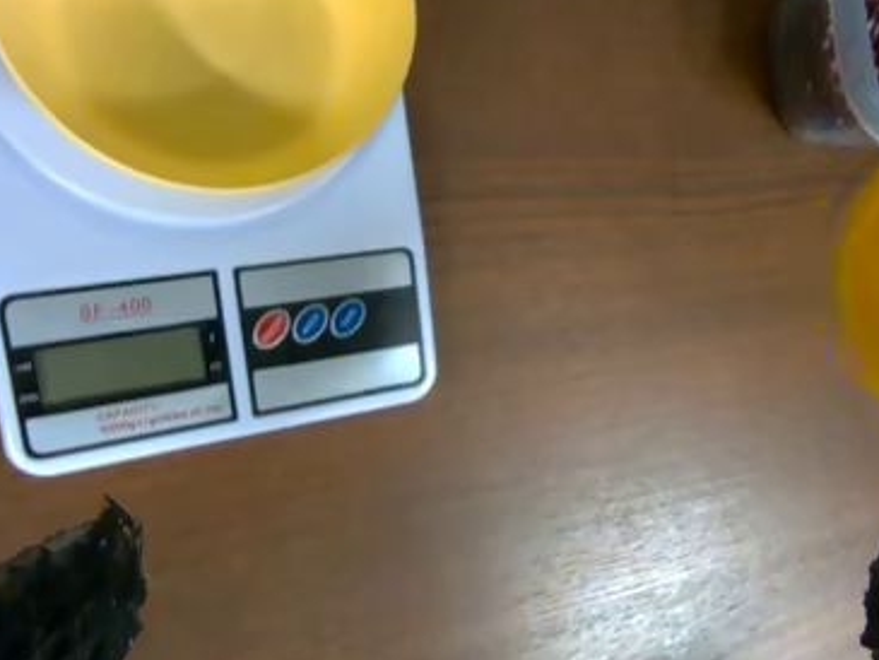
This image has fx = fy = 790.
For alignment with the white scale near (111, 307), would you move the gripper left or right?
For the white scale, it's left.
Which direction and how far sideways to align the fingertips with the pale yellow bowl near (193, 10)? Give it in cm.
Estimate: 11.0 centimetres to the left.
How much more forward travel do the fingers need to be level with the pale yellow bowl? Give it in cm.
Roughly 20.6 centimetres ahead of the tips.
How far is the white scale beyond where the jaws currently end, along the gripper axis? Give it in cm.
The white scale: 16.6 centimetres.
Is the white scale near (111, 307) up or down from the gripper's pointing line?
Go down.
